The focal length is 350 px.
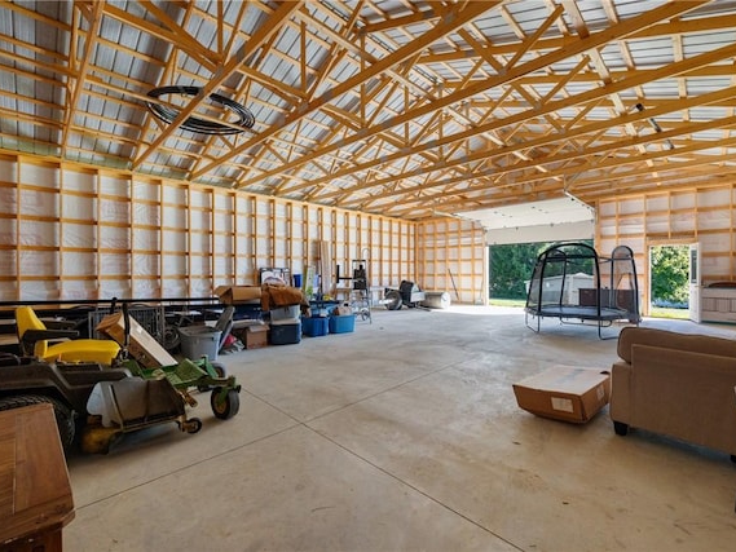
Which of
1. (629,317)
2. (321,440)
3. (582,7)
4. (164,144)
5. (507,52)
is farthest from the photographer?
(164,144)

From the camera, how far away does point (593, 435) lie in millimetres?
2895

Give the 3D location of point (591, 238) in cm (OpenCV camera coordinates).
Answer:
(807, -135, 1219)

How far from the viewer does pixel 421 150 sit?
751 cm

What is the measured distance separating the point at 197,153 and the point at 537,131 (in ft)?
30.1

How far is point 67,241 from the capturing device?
831 cm

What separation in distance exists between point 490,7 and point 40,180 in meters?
9.82

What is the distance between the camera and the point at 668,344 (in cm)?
265

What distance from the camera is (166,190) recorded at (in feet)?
32.1

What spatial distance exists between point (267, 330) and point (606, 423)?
558 centimetres

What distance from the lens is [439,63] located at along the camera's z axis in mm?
6674

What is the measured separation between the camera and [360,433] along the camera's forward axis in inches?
118

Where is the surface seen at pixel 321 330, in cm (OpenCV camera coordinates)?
(-104, 123, 780)

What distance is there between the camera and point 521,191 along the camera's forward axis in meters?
11.9

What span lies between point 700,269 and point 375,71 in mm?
10958

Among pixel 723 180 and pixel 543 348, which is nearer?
pixel 543 348

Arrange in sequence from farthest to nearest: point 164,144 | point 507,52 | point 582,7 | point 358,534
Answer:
point 164,144 > point 507,52 > point 582,7 > point 358,534

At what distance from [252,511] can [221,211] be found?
33.0 ft

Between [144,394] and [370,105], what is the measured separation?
7.92 m

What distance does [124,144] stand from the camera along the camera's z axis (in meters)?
8.60

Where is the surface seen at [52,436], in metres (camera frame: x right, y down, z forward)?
(-0.94, 0.48, 1.06)

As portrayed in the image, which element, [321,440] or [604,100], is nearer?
[321,440]

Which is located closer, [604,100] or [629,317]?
[604,100]
